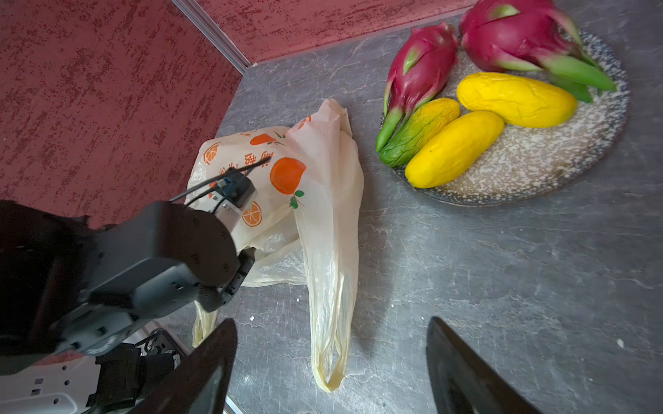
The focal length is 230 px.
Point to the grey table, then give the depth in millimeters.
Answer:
(466, 268), 284 millimeters

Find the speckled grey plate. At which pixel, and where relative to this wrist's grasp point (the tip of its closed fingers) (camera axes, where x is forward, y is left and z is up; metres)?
(537,161), offset (0.180, -0.249, 0.096)

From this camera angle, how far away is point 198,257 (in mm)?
159

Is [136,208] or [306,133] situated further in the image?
[136,208]

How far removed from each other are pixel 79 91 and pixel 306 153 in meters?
0.556

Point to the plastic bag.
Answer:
[323, 179]

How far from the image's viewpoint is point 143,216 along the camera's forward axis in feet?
0.489

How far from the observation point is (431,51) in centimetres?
31.1

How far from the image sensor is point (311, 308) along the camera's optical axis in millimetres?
301

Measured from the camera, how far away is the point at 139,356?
40.1 centimetres

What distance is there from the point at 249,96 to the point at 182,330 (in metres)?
0.593

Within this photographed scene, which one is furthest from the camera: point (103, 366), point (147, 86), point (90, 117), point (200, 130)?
point (200, 130)

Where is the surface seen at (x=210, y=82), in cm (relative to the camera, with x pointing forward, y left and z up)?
(73.3, 36.9, 35.4)

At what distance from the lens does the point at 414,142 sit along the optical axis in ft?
1.044

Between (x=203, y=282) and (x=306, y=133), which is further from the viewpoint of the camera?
(x=306, y=133)

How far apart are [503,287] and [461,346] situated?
24.1 centimetres

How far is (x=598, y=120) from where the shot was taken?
255 mm

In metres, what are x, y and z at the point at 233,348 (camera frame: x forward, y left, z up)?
(0.093, 0.037, -0.054)

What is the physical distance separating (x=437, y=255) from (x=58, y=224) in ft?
1.203

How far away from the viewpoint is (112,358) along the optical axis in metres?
0.358
